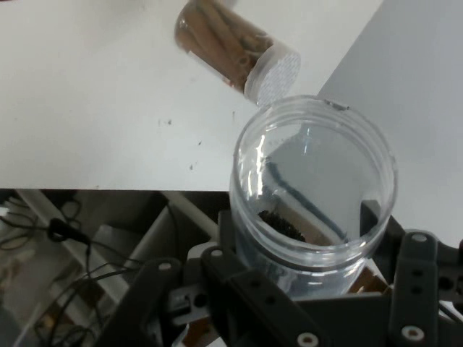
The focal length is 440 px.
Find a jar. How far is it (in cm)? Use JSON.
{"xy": [255, 63], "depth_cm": 41.0}
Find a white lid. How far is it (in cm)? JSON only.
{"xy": [273, 74], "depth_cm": 41.1}
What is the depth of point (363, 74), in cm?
112.8
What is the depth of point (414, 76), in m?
1.07
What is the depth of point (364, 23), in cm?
82.9
